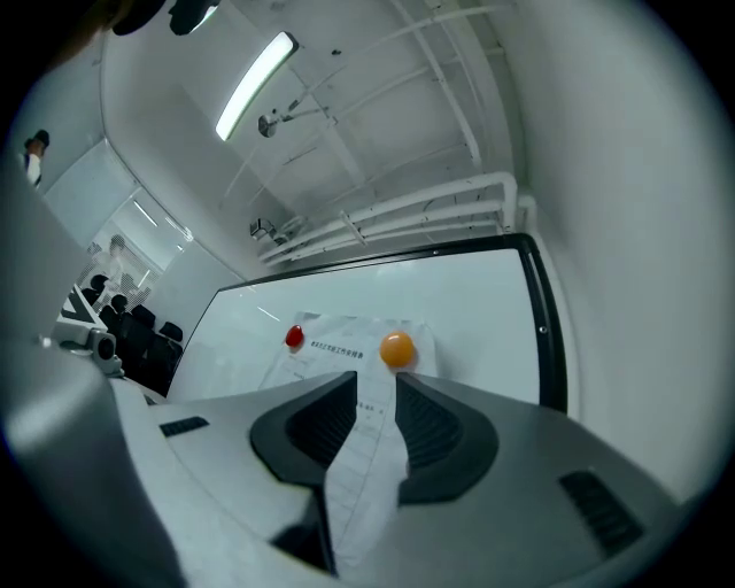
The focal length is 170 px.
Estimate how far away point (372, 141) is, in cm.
155.9
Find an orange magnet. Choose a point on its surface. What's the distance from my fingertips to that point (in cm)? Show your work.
Where the fingertips would meet: pixel (360, 372), depth ≈ 10.7 cm
Orange magnet: pixel (396, 350), depth ≈ 13.5 cm
Ahead = object depth - fingertip depth = 13.5 - 10.7 = 2.8 cm
Right of the fingertips ≈ 2.7 cm
Down from the fingertips ≈ -0.5 cm
Straight-line distance = √(ahead² + right² + down²) = √(2.8² + 2.7² + (-0.5)²) = 3.9 cm
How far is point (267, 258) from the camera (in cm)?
267.2
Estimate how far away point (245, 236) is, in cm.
246.1
